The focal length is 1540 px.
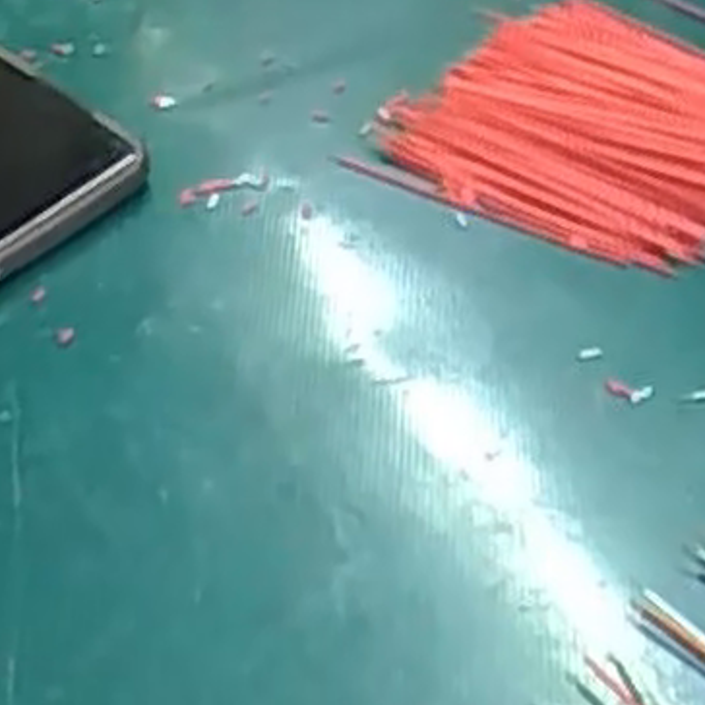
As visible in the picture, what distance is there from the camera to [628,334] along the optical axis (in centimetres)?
37.2

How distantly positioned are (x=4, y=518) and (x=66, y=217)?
9.1 centimetres

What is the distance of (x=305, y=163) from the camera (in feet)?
1.387

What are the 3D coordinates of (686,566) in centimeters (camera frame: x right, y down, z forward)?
(6.8, 4.3, 33.1)

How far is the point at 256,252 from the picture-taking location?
394 mm

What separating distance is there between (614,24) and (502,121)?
0.051 meters

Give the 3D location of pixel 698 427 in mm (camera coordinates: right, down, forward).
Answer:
(77, 16, 356)

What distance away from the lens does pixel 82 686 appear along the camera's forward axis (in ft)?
1.037

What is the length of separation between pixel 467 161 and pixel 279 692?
158 mm

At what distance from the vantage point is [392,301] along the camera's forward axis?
382 millimetres

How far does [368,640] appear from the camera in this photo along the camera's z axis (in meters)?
0.321

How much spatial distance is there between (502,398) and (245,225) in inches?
3.40

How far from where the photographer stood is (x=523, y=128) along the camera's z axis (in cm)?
41.2

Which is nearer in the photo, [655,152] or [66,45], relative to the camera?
[655,152]

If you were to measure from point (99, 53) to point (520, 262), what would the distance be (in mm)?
150

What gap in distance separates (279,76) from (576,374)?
0.137 metres

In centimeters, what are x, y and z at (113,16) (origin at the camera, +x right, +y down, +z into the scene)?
(-7.4, -10.3, 46.5)

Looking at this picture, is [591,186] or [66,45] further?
[66,45]

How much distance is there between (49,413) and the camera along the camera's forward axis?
1.186ft

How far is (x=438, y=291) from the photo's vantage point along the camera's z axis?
1.260 ft
